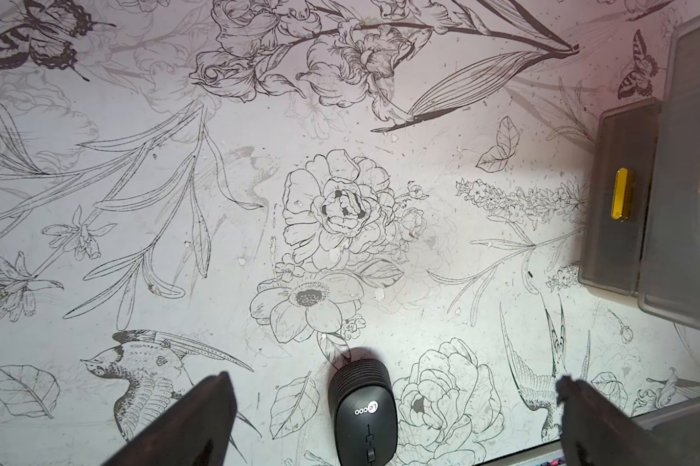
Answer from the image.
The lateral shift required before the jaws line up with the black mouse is 1.3 in to the left.
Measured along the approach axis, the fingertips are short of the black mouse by 5.3 in.
